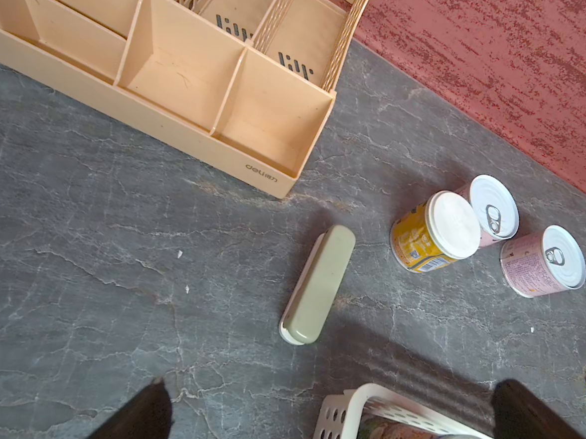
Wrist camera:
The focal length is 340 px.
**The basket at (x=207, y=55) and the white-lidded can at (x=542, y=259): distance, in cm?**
It's about 41.7 centimetres.

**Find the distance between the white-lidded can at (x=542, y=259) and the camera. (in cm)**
The depth is 40.0 centimetres.

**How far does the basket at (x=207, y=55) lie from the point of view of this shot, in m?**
Its depth is about 0.292 metres.

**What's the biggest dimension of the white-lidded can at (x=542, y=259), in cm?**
I make the white-lidded can at (x=542, y=259) about 9.7 centimetres.

